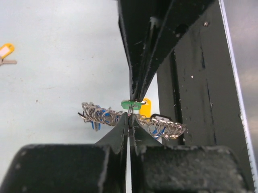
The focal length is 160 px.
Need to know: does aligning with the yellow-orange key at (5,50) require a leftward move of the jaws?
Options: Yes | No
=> Yes
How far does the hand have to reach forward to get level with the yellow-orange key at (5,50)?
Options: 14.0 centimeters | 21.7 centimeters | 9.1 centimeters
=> 21.7 centimeters
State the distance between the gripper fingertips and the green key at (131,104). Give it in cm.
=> 1.1 centimeters
